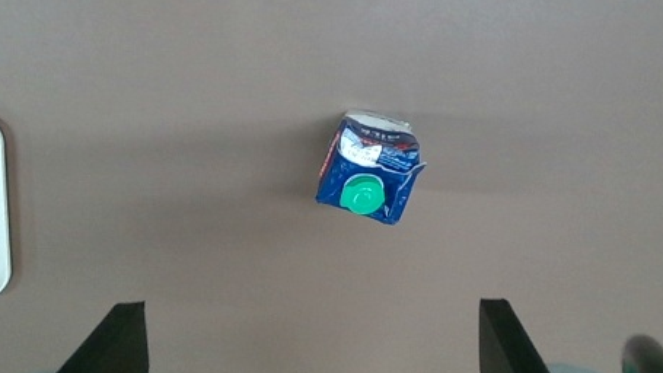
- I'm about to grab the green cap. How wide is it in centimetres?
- About 3.4 cm
